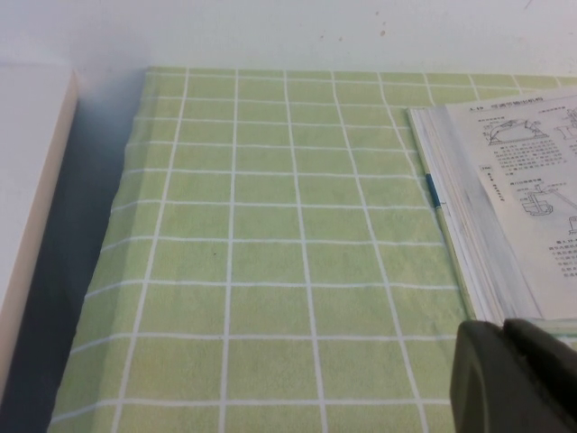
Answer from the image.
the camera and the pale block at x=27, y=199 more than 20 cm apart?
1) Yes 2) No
1

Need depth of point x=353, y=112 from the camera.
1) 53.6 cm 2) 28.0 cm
1

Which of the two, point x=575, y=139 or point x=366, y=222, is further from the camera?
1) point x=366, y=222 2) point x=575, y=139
2

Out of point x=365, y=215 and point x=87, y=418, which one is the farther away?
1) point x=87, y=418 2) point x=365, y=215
2

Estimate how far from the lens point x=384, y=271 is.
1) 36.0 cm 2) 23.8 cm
1

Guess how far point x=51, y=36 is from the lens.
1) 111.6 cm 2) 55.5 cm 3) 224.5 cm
2

